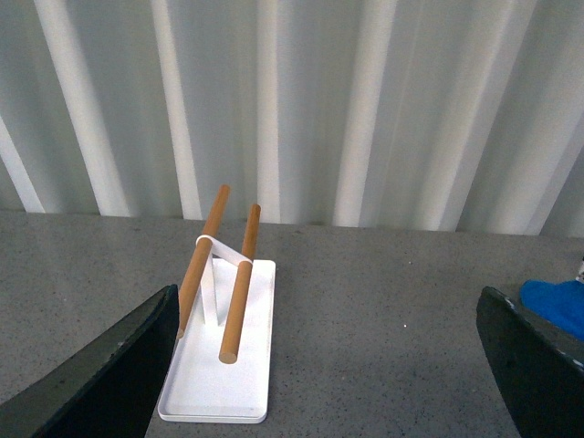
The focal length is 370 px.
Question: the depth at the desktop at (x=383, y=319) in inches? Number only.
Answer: 19.2

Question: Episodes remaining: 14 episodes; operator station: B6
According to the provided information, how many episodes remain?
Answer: 14 episodes

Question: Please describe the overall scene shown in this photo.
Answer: A dark grey, speckled surface lies in front of a pale grey curtain, with two black gripper fingers visible at the lower left and right. A white stand holding two brown rods rests on the surface to the left of centre. A piece of blue material is partly visible at the right edge.

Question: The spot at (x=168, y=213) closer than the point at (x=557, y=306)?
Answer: No.

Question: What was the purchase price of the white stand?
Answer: The photo cannot show this.

